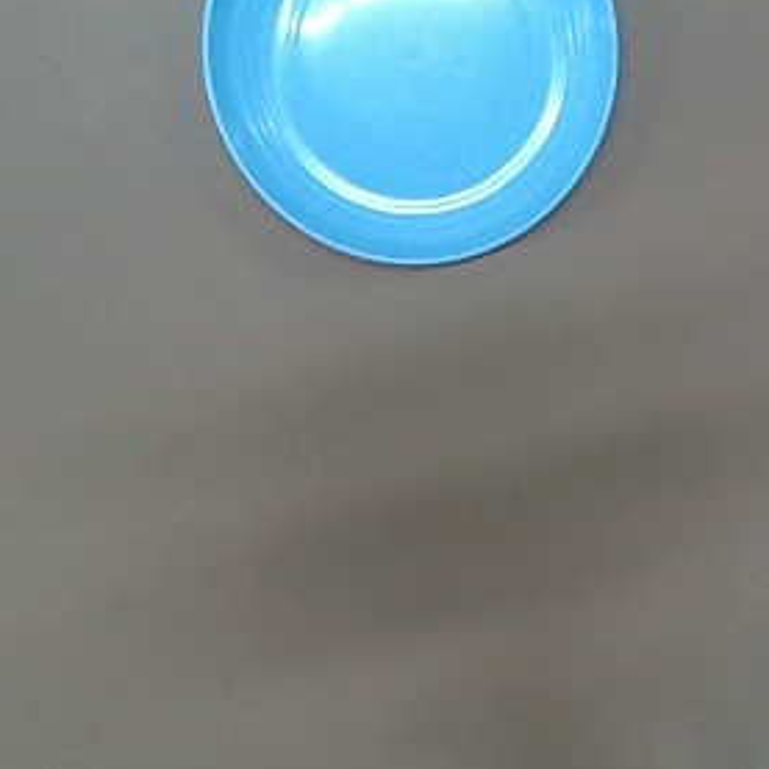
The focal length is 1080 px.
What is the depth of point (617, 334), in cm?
57.9
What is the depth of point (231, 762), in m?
0.64
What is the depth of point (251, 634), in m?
0.61
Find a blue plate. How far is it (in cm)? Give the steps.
Pixel: (412, 29)
Edge pixels: (204, 48), (617, 48)
Apparent span = 617 − 204 = 413 px
Real span ≈ 19.7 cm
Depth = focal length × real span ÷ apparent span = 1080 × 19.7 ÷ 413 = 51.5 cm
